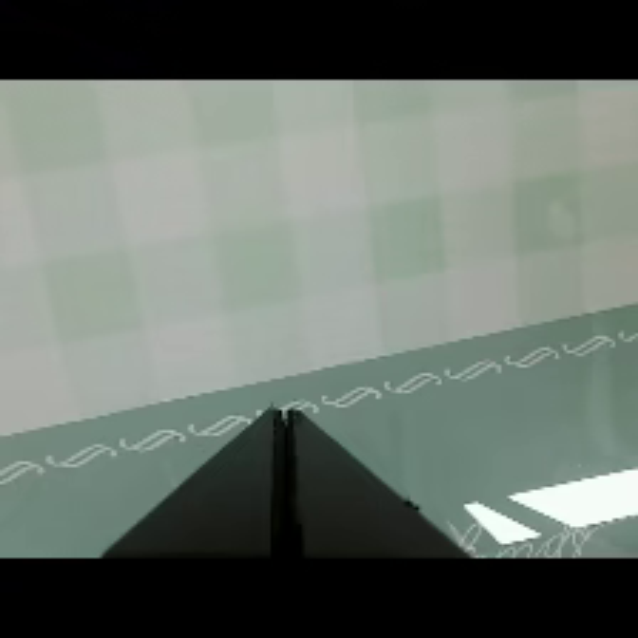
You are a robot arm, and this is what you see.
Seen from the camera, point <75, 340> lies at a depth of 326 mm.
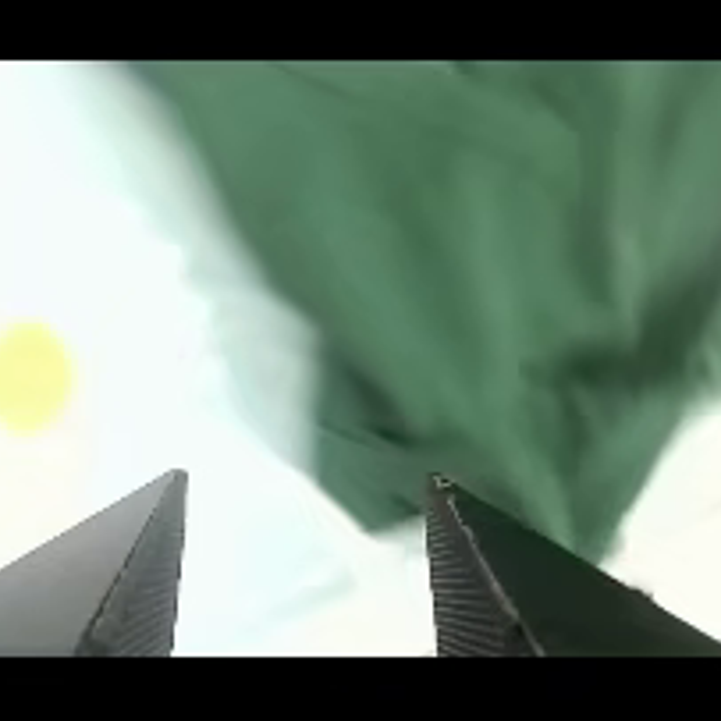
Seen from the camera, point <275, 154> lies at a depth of 278 mm.
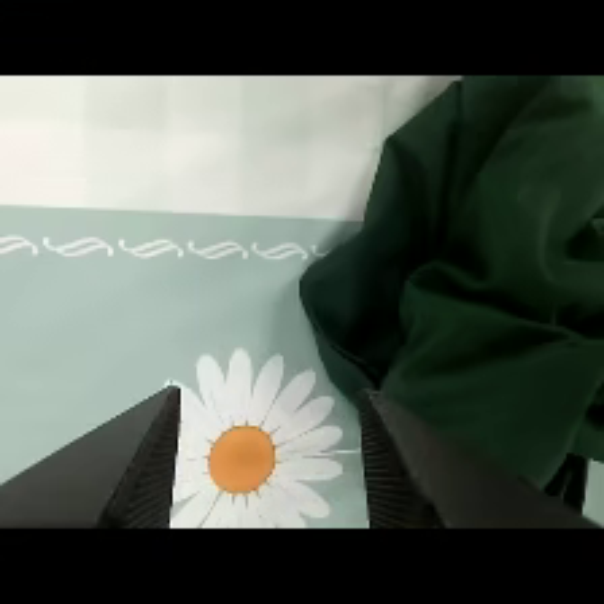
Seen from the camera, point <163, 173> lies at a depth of 325 mm.
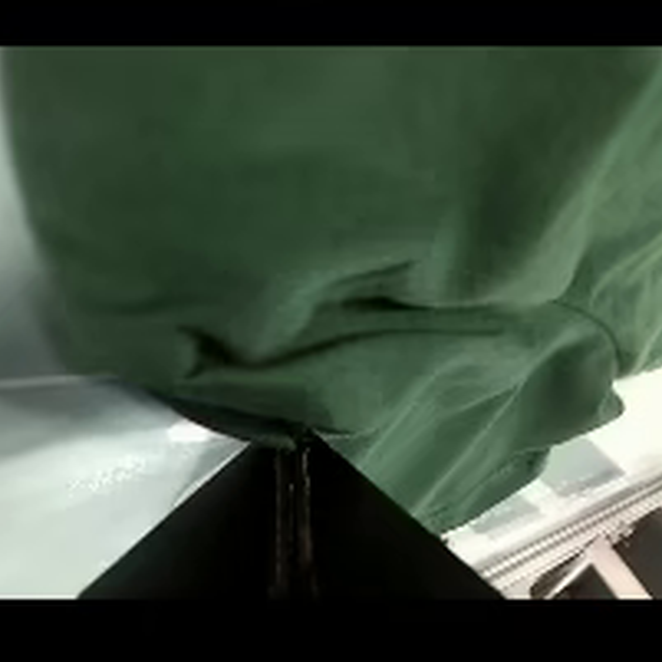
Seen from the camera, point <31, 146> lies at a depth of 98 mm.
